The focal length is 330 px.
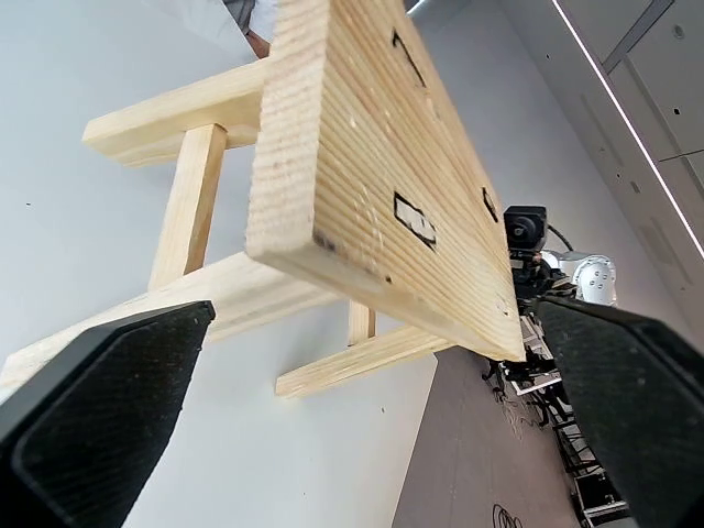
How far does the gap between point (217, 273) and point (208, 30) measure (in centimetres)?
74.3

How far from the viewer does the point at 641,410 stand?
0.199 ft

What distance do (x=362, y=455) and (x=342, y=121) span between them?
40.7 cm

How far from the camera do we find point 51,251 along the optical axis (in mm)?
237

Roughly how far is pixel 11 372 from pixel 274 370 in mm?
215

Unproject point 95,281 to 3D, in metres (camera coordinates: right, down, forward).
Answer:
(-0.202, -0.004, 0.252)

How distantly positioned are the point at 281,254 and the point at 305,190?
0.01m

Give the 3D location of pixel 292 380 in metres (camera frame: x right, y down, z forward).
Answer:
(-0.072, 0.096, 0.339)

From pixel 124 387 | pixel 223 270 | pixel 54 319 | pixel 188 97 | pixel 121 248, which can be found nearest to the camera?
pixel 124 387

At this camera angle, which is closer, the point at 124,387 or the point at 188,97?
the point at 124,387

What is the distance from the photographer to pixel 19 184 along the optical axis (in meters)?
0.24

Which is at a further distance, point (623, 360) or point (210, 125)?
point (210, 125)

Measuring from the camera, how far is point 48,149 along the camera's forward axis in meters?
0.27

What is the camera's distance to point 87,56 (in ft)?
1.16

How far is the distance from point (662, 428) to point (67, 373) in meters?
0.10

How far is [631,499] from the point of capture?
61 mm

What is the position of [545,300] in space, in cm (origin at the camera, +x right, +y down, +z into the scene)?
(5.0, 0.4, 9.2)

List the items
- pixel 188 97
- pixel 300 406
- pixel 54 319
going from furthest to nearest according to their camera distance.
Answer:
pixel 300 406 > pixel 54 319 > pixel 188 97

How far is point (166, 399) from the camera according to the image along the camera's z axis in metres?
0.08

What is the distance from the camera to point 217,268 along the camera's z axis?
0.402ft

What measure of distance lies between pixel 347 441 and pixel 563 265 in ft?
1.04

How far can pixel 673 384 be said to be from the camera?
0.177ft

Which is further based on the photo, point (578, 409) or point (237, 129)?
point (237, 129)
